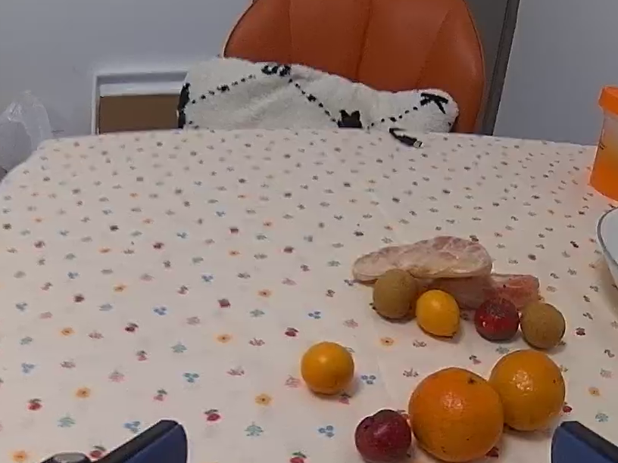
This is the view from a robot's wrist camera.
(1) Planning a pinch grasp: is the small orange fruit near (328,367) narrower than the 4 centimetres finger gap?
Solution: Yep.
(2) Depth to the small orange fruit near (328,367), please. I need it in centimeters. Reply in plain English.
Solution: It's 26.2 centimetres away.
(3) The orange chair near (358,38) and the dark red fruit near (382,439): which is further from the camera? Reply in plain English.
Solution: The orange chair, it's more distant.
